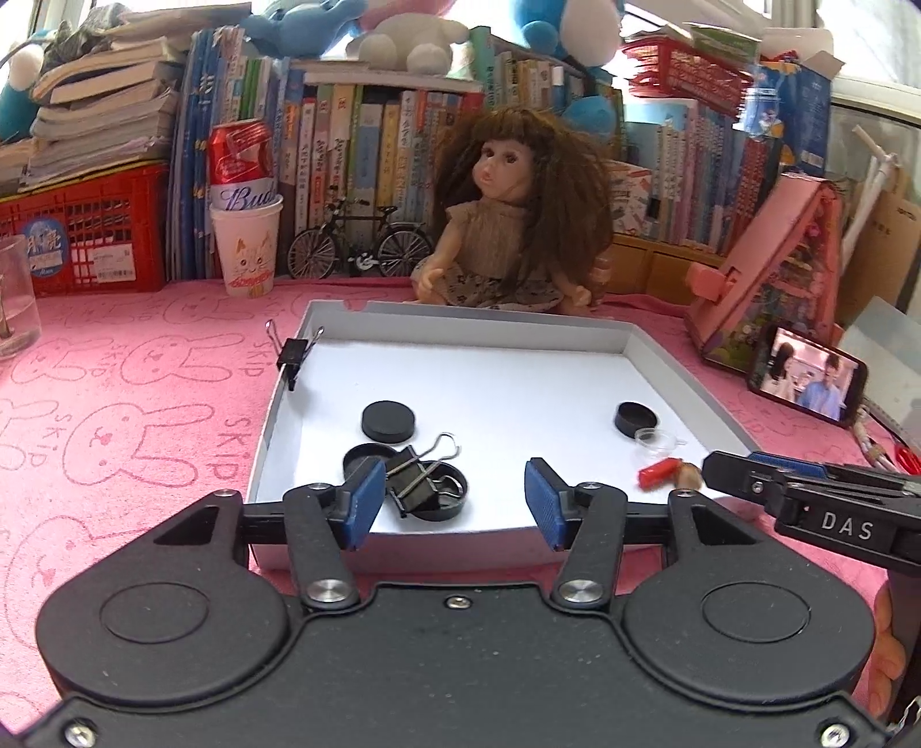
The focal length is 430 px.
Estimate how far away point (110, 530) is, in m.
0.148
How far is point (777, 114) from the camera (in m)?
0.499
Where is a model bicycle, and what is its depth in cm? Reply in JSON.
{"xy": [358, 241], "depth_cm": 48.1}
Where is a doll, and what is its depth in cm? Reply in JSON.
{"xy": [506, 218], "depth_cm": 41.2}
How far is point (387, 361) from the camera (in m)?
0.327
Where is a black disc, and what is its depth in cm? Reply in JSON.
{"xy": [389, 421], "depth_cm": 25.1}
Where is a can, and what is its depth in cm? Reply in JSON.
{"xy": [242, 165], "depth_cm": 33.2}
